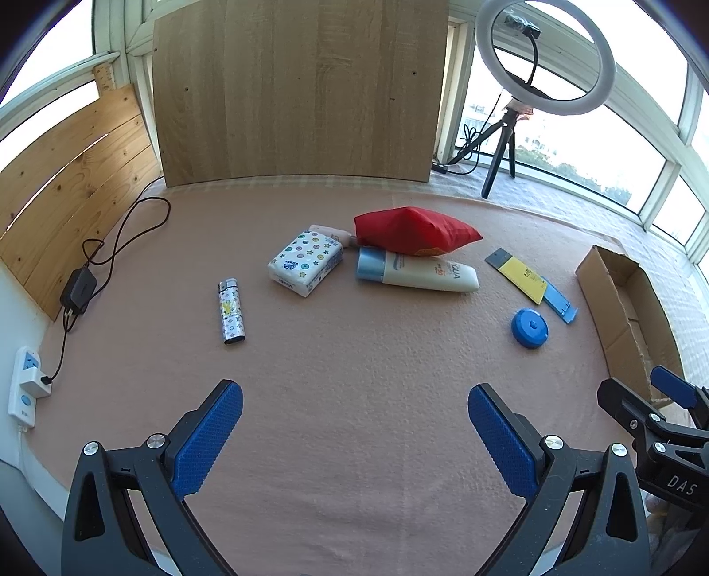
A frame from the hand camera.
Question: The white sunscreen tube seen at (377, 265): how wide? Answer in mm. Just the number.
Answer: 35

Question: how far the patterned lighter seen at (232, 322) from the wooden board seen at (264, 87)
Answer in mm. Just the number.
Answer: 400

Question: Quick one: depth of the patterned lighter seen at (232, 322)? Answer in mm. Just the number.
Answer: 260

